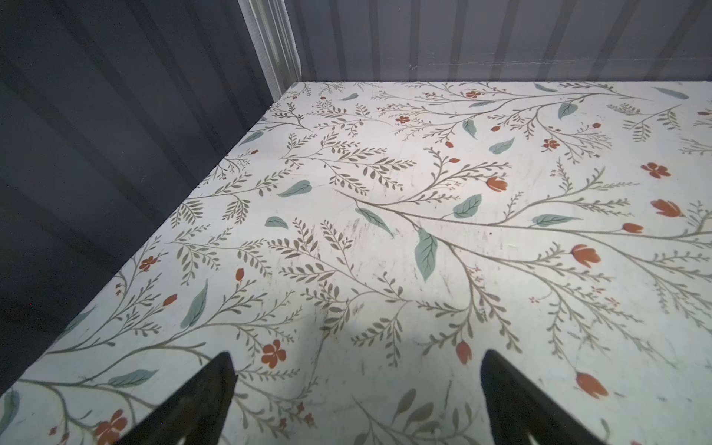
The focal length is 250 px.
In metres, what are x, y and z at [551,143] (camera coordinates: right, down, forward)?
(0.177, -0.067, 0.227)

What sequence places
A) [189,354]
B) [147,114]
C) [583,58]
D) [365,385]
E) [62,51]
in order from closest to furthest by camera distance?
[365,385] → [189,354] → [62,51] → [147,114] → [583,58]

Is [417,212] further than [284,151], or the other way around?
[284,151]

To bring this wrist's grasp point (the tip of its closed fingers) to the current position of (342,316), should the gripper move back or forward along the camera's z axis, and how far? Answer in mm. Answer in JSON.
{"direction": "forward", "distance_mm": 62}

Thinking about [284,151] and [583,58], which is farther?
[583,58]

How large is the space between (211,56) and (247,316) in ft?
1.013

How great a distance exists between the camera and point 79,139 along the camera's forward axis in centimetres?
20.7

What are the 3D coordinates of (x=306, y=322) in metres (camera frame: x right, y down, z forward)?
(-0.031, 0.059, 0.157)

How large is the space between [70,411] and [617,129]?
449 mm

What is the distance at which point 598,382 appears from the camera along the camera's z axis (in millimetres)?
119

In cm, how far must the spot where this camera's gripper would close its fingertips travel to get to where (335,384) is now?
5.1

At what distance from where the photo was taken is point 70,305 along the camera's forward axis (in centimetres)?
21.3

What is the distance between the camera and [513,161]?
220 millimetres

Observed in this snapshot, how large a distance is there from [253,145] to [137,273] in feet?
0.538

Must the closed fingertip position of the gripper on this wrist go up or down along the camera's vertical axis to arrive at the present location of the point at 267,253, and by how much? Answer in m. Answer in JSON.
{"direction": "up", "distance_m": 0.028}

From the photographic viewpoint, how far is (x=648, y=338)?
12.7 centimetres

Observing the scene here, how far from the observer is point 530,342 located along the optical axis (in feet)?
0.437

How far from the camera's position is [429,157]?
238 millimetres

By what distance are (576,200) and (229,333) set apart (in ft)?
0.851

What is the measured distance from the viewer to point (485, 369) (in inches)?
3.60

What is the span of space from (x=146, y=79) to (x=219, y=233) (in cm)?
17.1

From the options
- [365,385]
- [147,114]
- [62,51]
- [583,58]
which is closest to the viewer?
[365,385]

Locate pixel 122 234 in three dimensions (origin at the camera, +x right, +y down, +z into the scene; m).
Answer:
(-0.229, 0.011, 0.244)

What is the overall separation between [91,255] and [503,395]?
1.048ft

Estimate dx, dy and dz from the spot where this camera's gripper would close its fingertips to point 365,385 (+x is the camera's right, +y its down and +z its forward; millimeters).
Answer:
(5, 29, 38)

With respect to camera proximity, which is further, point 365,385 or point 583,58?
point 583,58

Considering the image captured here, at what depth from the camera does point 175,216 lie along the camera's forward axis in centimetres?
23.3
